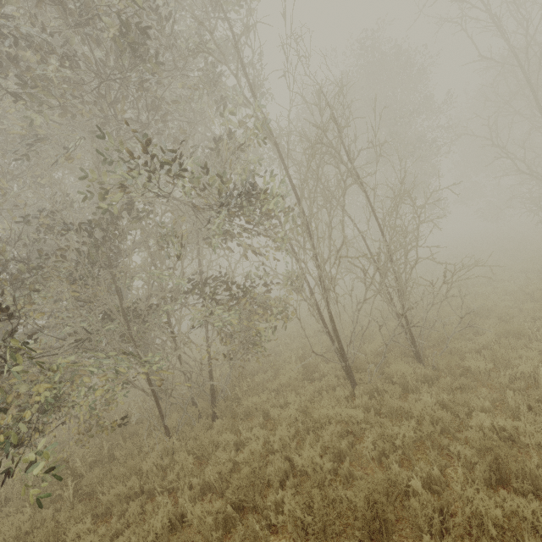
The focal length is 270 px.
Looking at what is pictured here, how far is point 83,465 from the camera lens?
6.36 metres

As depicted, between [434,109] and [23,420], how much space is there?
79.0 ft

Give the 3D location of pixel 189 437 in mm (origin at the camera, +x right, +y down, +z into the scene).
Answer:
(-2059, 4193, 6828)

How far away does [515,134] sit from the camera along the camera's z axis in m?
27.2

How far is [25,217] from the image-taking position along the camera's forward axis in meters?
5.72

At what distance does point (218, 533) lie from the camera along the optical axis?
3.88 meters

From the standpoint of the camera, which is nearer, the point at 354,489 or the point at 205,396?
the point at 354,489

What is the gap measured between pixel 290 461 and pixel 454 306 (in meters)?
8.68

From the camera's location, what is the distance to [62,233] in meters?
5.93

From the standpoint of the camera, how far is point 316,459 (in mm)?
4570

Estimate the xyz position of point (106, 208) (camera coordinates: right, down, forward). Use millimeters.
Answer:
(-3129, -1183, 5148)

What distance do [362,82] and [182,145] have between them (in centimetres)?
1518

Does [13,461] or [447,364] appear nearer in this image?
[13,461]

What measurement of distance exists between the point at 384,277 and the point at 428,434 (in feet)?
11.8

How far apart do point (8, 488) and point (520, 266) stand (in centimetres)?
1993

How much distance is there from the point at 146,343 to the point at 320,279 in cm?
497

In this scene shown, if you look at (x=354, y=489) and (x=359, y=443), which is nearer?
(x=354, y=489)

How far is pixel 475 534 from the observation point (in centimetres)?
291

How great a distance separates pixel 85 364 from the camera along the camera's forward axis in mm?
5309

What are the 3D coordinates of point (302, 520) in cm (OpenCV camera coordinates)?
(44, 347, 377)

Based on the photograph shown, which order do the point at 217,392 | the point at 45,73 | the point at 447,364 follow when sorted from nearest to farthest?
the point at 45,73 → the point at 447,364 → the point at 217,392

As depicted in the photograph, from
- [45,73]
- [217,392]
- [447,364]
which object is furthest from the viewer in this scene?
[217,392]

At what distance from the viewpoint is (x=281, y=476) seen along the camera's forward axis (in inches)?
192
